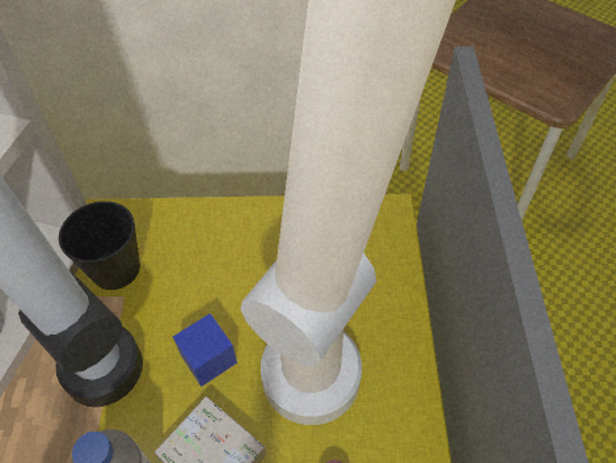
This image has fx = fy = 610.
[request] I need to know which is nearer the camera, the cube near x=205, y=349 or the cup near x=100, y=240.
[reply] The cube
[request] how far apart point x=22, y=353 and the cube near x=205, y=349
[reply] 0.217 metres
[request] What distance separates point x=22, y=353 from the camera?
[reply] 0.696 metres
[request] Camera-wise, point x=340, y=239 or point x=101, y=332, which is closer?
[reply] Point x=340, y=239
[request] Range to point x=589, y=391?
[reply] 1.510 metres
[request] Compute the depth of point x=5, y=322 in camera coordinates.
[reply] 0.708 metres
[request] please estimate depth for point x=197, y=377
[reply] 0.656 metres
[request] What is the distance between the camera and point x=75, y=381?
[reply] 0.648 metres
